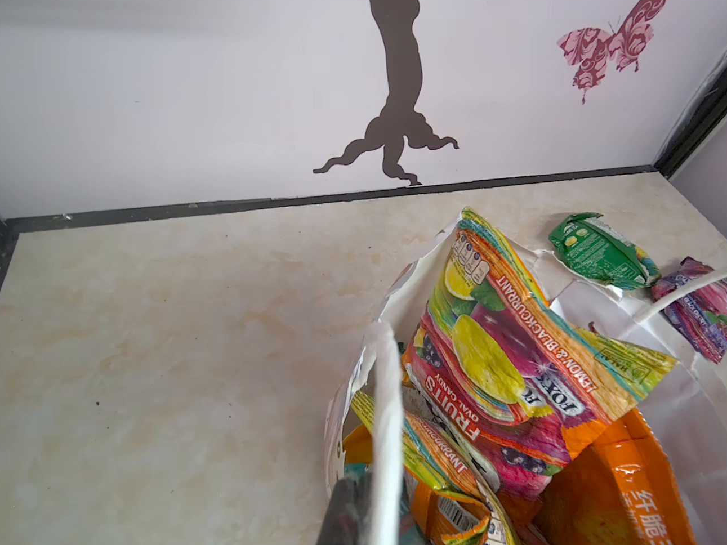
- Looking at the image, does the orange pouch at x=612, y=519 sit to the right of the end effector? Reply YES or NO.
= YES.
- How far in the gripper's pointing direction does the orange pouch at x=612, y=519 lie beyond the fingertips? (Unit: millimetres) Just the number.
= 62
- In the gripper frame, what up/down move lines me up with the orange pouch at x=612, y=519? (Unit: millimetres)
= down 101
